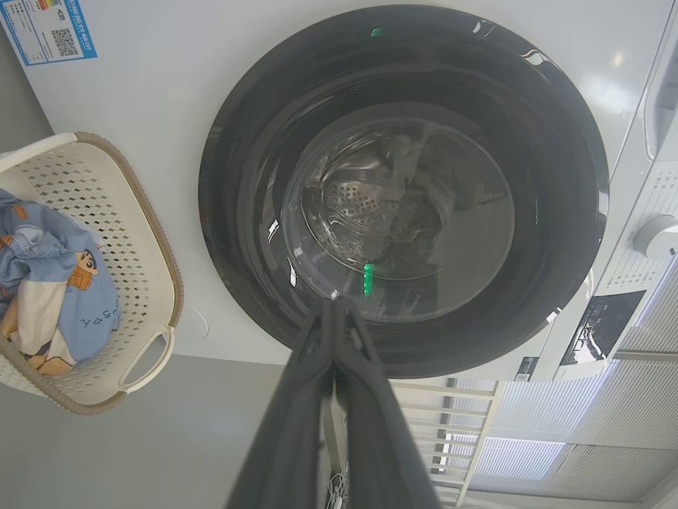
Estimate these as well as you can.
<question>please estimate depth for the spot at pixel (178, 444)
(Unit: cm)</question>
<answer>Estimated at 74.1 cm.</answer>
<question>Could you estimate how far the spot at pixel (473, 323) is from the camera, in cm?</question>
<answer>Somewhere near 47.4 cm.</answer>
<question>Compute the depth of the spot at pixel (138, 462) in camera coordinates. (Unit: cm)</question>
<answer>Roughly 61.5 cm from the viewpoint.</answer>
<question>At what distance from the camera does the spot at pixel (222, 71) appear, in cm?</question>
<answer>Its depth is about 35.0 cm.</answer>
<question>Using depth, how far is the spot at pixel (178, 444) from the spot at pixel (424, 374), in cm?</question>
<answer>It's about 56.9 cm.</answer>
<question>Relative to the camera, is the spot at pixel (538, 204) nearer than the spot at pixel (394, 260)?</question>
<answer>Yep.</answer>
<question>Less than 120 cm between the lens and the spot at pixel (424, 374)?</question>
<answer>Yep.</answer>
